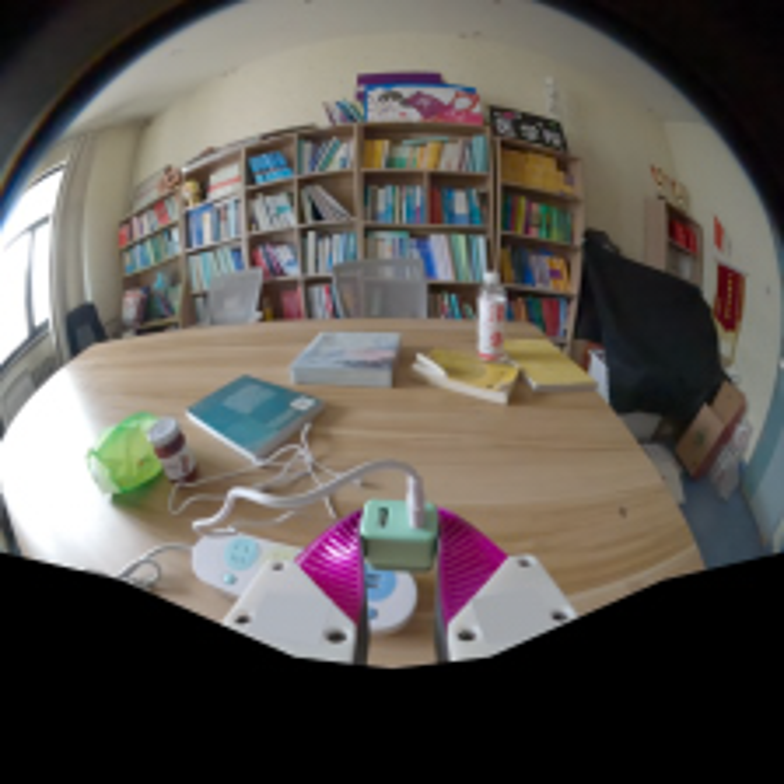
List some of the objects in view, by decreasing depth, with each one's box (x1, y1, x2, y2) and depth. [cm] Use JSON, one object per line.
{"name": "gray chair", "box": [206, 270, 262, 326], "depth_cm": 182.9}
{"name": "yellow book", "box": [550, 256, 570, 290], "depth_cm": 173.8}
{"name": "wooden bookshelf", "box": [161, 122, 584, 346], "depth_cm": 157.8}
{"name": "wooden bookshelf", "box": [494, 136, 584, 354], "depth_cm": 154.9}
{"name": "gray chair", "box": [332, 259, 427, 318], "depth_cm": 146.8}
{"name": "cardboard box", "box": [588, 350, 662, 441], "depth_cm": 141.3}
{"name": "yellow book", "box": [504, 340, 595, 392], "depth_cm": 63.6}
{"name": "gray book", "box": [290, 332, 399, 388], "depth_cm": 63.5}
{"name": "clear plastic bottle", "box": [476, 273, 508, 360], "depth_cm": 61.0}
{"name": "yellow book", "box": [413, 350, 518, 406], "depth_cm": 60.8}
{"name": "teal book", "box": [186, 374, 326, 458], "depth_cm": 48.5}
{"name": "brown jar", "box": [147, 416, 196, 483], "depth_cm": 33.9}
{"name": "white power strip", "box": [192, 536, 416, 634], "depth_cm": 23.6}

